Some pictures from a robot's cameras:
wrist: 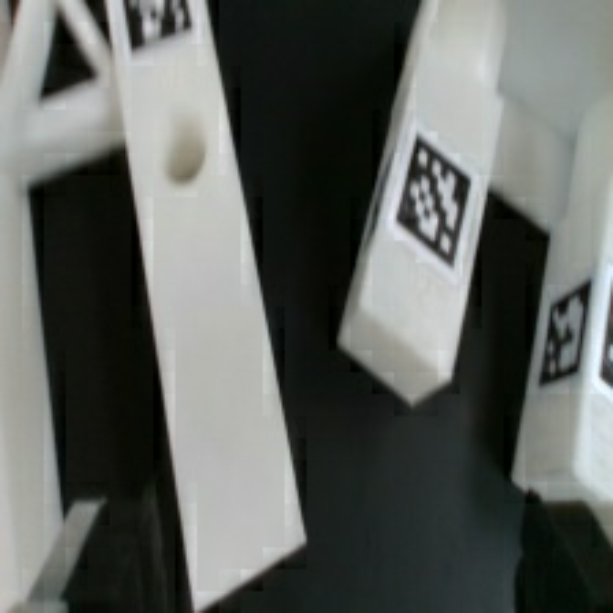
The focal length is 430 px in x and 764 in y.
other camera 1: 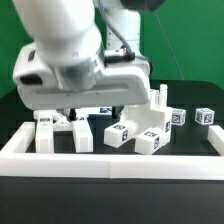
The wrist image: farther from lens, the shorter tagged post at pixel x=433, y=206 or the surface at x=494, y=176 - The surface at x=494, y=176
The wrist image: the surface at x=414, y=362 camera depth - 13.6 cm
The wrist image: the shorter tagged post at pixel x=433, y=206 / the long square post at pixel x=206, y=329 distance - 7.5 cm
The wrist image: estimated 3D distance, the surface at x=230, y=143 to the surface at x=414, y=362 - 6.9 cm
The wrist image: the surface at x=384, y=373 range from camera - 15.0 cm
